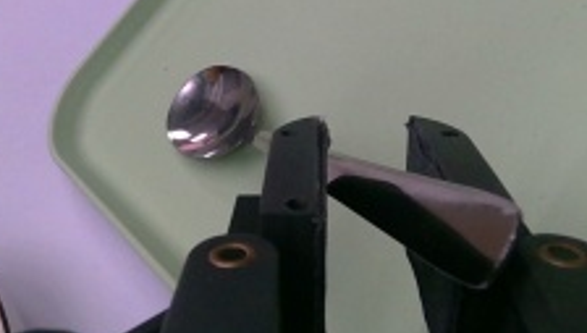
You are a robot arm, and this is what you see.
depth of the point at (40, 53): 0.296 m
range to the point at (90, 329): 0.197 m
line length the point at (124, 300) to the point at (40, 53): 0.163 m
